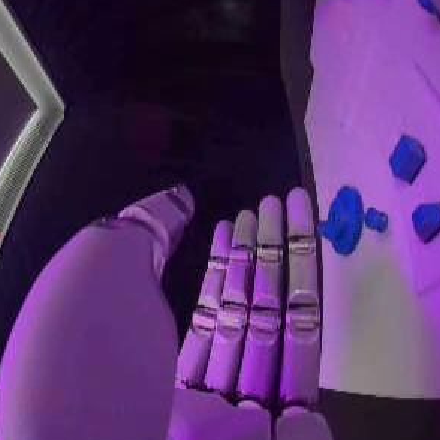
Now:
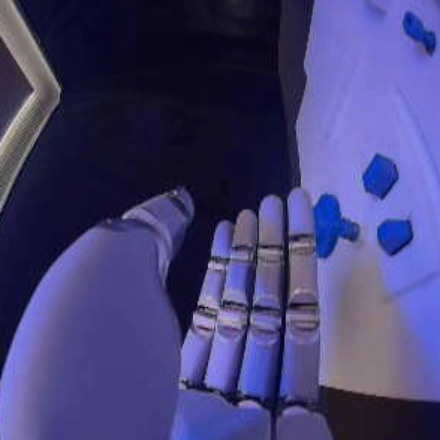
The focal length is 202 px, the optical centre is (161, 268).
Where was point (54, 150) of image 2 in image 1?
[60, 165]
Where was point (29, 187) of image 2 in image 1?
[36, 203]
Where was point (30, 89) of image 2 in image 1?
[34, 106]
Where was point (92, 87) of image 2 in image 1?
[95, 101]
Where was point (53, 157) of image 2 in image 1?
[59, 173]
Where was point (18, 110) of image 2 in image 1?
[23, 127]
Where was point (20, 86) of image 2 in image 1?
[23, 103]
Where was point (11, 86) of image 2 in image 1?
[14, 103]
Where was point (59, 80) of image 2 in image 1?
[62, 96]
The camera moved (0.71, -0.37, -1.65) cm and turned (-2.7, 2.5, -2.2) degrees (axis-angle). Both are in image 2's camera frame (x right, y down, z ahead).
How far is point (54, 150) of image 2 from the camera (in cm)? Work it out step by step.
Same point in image 1: (60, 165)
Lens distortion: too large to triangulate
Estimated depth: about 113.3 cm
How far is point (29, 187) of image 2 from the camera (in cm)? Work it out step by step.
Same point in image 1: (36, 203)
Lens distortion: too large to triangulate
Estimated depth: about 109.8 cm
